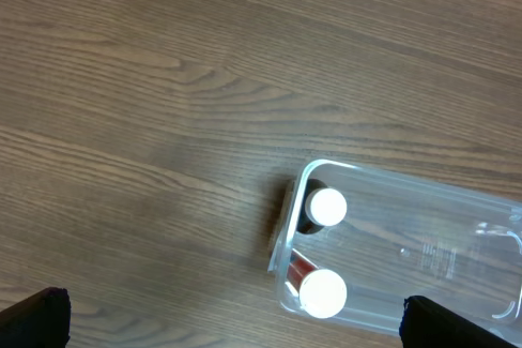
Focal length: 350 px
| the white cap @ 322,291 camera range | 9.6 inches |
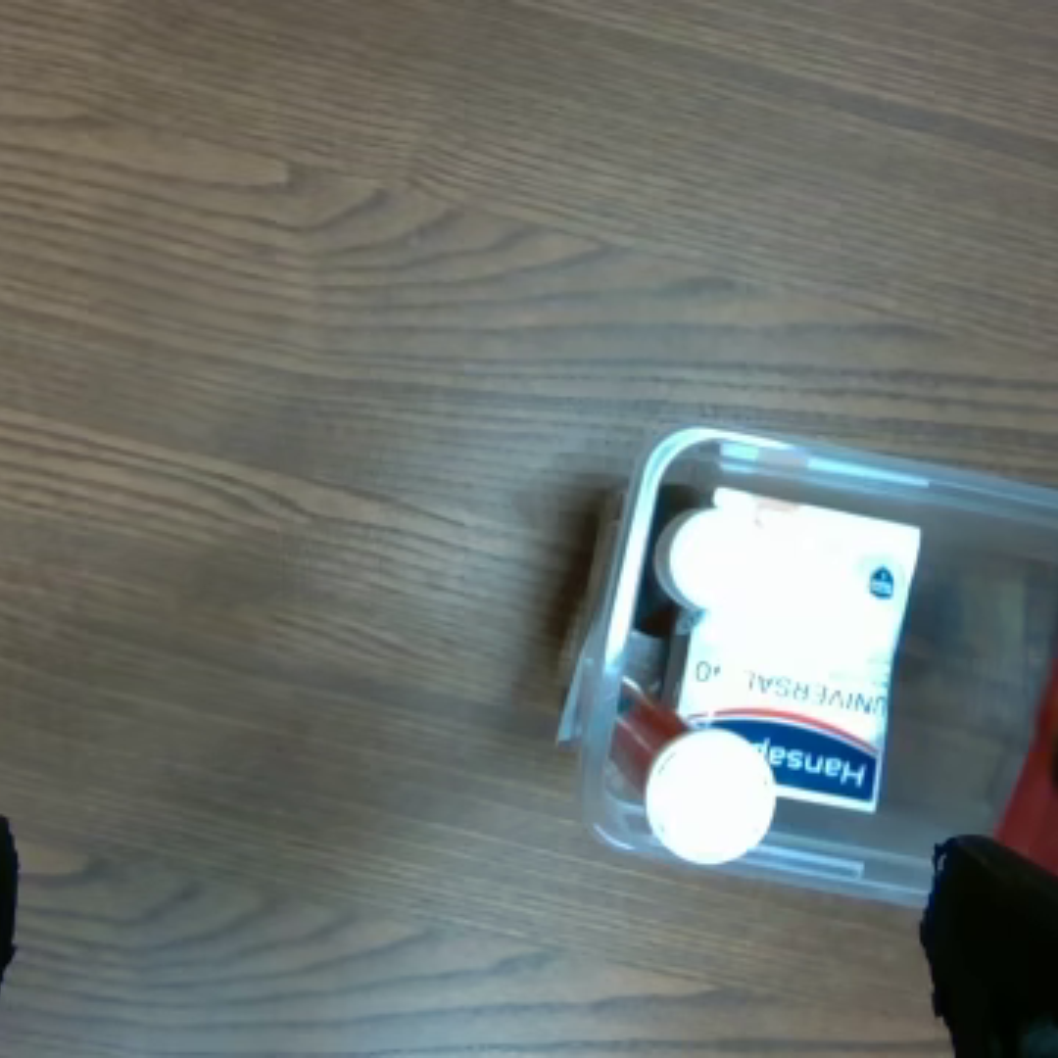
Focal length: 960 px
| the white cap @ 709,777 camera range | 9.6 inches |
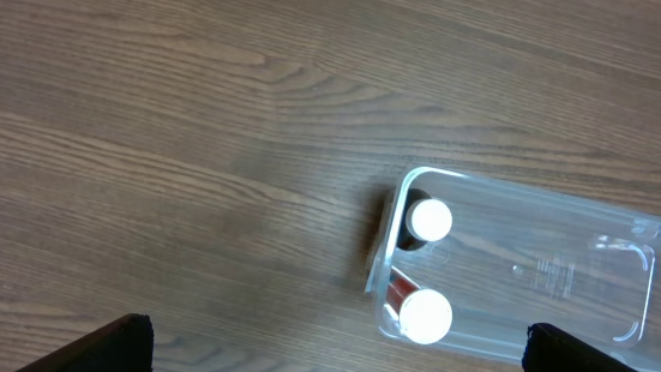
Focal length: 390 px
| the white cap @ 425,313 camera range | 9.7 inches |
